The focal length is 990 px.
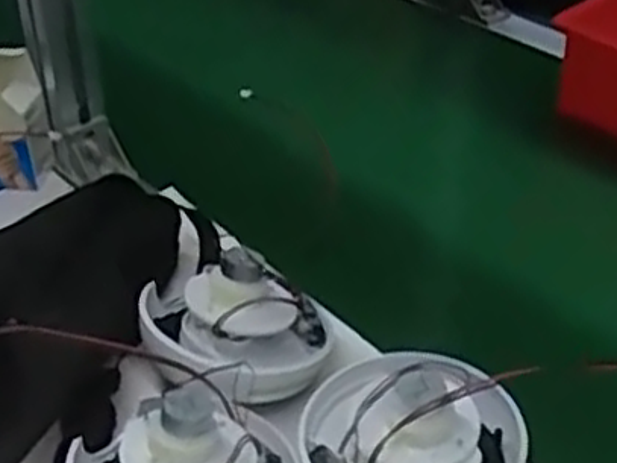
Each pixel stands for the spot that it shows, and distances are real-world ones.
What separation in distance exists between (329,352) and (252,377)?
0.06 m

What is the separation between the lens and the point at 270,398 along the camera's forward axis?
532 mm

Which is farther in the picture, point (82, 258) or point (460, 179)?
point (460, 179)

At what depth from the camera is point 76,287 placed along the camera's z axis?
0.53 metres

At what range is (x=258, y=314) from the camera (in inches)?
21.03

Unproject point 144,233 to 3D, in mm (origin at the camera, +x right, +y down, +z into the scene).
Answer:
(-91, 0, 551)

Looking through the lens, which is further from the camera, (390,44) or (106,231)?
(390,44)

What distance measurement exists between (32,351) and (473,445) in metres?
0.21

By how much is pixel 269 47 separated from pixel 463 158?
25.2cm

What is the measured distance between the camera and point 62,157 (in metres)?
0.73

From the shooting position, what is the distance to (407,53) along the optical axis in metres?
1.18

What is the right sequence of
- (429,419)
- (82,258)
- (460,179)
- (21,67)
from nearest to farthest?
(429,419), (82,258), (21,67), (460,179)

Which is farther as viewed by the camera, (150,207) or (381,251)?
(381,251)

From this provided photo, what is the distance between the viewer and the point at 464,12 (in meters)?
0.96

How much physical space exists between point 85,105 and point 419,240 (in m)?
0.50

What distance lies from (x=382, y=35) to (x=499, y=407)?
2.452ft

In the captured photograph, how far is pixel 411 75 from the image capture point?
1.19m

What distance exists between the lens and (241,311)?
526 millimetres

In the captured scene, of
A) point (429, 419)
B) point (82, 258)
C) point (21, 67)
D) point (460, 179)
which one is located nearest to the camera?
point (429, 419)

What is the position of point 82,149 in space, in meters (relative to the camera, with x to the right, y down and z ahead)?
(-0.167, -0.061, 0.731)

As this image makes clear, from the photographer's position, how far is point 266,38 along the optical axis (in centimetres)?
110.7

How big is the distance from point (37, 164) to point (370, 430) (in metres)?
0.36

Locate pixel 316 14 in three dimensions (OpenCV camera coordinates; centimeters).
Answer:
(0.9, -25.2, 113.7)
